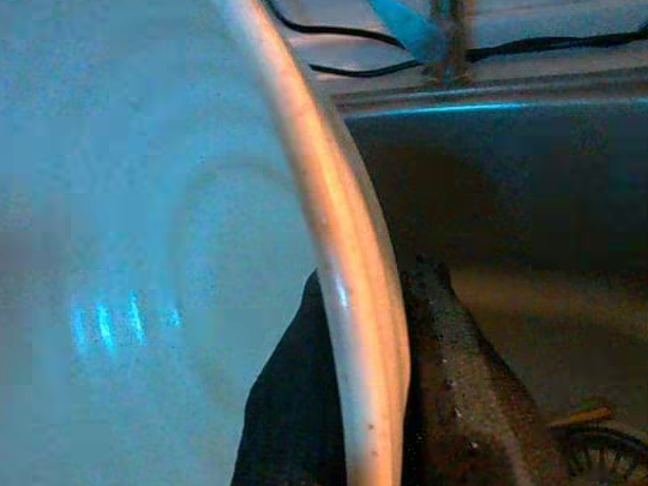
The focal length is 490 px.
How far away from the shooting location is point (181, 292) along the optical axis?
144 mm

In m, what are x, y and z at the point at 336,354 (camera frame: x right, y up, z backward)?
(0.001, -0.013, -0.054)

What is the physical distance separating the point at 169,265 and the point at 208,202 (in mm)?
28

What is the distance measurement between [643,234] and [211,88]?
354 mm

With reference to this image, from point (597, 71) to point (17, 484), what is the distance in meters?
0.409

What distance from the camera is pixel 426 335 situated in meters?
0.068

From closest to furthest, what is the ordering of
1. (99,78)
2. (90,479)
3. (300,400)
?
(300,400) → (99,78) → (90,479)

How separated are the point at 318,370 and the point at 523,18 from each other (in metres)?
0.424

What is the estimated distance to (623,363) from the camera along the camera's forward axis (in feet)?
1.174

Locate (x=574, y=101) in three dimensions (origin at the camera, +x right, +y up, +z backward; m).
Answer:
(0.178, 0.101, -0.332)

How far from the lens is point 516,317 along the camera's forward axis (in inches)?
15.83

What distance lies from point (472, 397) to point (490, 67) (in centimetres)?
39.8

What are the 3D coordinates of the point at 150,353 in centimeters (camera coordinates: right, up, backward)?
(-5.4, -3.4, -15.0)

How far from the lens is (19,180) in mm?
141

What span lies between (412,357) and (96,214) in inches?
4.47

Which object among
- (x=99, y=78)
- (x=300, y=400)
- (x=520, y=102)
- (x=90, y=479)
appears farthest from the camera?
(x=520, y=102)

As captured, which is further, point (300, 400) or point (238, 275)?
point (238, 275)

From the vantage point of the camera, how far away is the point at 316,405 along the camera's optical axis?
61 millimetres

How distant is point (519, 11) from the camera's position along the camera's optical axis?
15.45 inches

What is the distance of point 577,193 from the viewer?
356 mm

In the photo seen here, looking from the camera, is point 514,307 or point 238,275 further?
point 514,307

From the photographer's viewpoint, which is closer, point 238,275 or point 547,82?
point 238,275

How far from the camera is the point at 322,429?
0.191 ft
